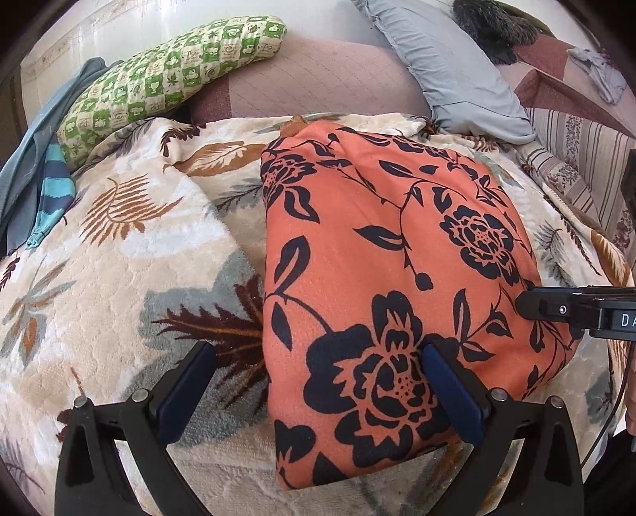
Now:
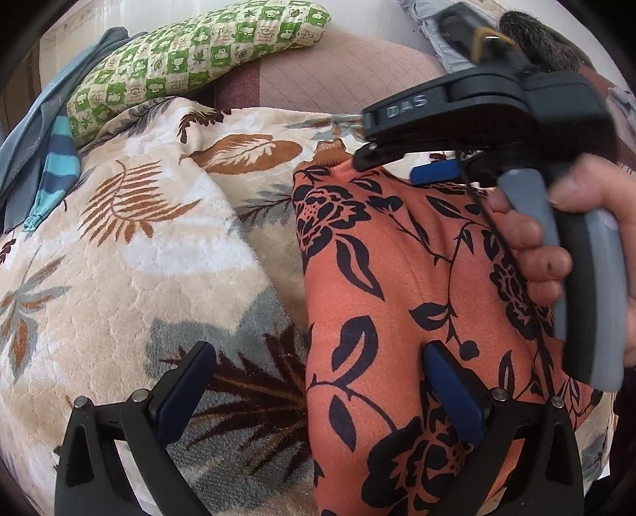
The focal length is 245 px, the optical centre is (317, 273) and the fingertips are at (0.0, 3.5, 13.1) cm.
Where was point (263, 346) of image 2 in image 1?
[233, 294]
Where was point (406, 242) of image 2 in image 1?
[351, 186]
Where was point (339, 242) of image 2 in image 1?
[287, 192]
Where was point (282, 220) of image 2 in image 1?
[251, 204]
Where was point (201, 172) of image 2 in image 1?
[182, 175]
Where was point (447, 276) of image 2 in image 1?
[396, 217]
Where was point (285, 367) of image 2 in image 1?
[251, 308]
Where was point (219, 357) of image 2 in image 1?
[199, 311]
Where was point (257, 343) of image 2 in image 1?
[229, 293]
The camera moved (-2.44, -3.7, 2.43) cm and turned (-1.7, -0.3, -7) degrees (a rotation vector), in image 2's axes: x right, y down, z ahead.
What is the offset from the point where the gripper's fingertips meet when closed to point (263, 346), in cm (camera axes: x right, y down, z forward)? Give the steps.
Match in image 1: (233, 294)
Lens distortion: small
Without the rotation = (233, 294) rotated by (1.7, 0.3, 7) degrees = (233, 276)
Shift in y = 276 - 346 = -70 px
Pixels from centre = 276 - 273 = 3 px
Depth = (focal length * move down - pixels from centre * move ahead) / shift = (245 * (-3.7) - 3 * 2.43) / (-70) = (-906.5 - 7.29) / (-70) = -913.79 / (-70) = 13.1 cm
Right of the camera ~ -3.0 cm
Down from the camera ~ 4.1 cm
From the fingertips = (right, down, depth) - fingertips = (-3.0, 4.1, 13.1) - (0.0, 3.5, 13.1) = (-3.0, 0.6, 0.0) cm
Would the fingertips close on that exact spot? maybe
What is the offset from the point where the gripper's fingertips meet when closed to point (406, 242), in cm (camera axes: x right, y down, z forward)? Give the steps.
Match in image 1: (351, 186)
Lens distortion: small
Without the rotation = (351, 186) rotated by (1.7, 0.3, 7) degrees = (364, 183)
Shift in y = 183 - 242 = -59 px
Pixels from centre = 183 - 273 = -90 px
Depth = (focal length * move down - pixels from centre * move ahead) / shift = (245 * (-3.7) - (-90) * 2.43) / (-59) = (-906.5 - (-218.7)) / (-59) = -687.8 / (-59) = 11.7 cm
Right of the camera ~ 4.5 cm
Down from the camera ~ -1.6 cm
From the fingertips = (right, down, depth) - fingertips = (4.5, -1.6, 11.7) - (0.0, 3.5, 13.1) = (4.5, -5.1, -1.4) cm
Would the fingertips close on that exact spot? no
